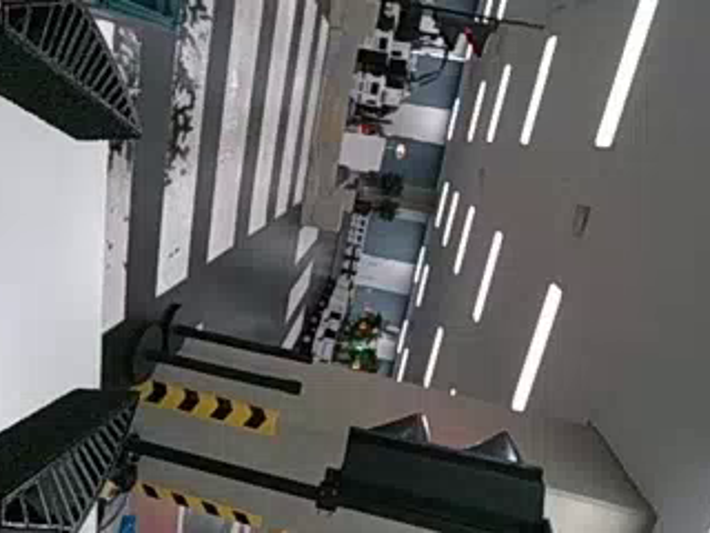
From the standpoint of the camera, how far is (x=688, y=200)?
2725mm

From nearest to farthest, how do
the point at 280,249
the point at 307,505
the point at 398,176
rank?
the point at 307,505, the point at 280,249, the point at 398,176

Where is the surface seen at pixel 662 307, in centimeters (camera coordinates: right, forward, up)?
(166.0, 275.1, -22.4)

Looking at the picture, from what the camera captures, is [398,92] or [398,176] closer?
[398,92]

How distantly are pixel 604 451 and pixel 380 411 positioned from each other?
129.9cm

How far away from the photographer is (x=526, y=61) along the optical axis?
7.009 metres

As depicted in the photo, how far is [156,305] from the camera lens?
2616 mm

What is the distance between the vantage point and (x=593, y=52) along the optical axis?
4.573 metres

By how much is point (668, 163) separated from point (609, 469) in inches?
70.82

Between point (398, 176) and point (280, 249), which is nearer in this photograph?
point (280, 249)

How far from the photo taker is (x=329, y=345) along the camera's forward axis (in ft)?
32.996

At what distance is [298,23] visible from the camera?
14.421ft

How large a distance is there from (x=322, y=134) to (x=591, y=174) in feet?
12.459

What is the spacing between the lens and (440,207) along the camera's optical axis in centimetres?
1291.5

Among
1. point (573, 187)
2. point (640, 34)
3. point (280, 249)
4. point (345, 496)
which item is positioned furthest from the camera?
point (280, 249)

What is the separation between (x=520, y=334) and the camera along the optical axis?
4.914 m

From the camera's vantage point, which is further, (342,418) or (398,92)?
(398,92)

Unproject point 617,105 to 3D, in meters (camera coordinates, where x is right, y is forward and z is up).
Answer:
(1.967, 3.774, 1.213)

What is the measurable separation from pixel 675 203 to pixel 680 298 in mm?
579

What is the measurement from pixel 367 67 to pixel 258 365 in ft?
22.971

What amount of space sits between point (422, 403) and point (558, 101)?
152.44 inches

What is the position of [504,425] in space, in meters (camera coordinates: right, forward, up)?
(0.899, 3.000, -0.964)

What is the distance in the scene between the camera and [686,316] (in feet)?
8.322
